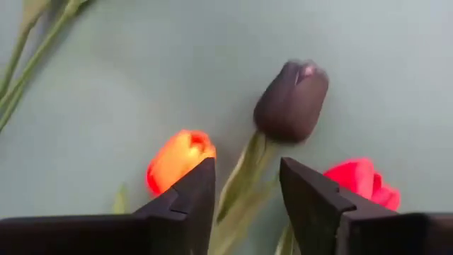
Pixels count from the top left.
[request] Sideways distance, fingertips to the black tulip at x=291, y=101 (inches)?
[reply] Right by 0.7 in
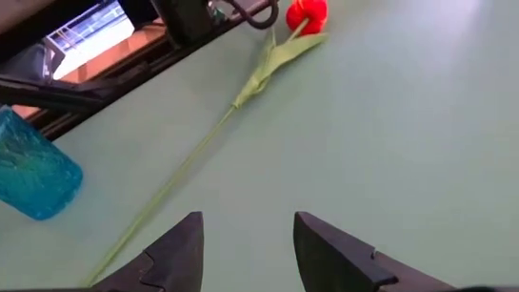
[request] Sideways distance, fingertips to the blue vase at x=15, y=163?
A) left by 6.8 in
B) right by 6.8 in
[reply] A
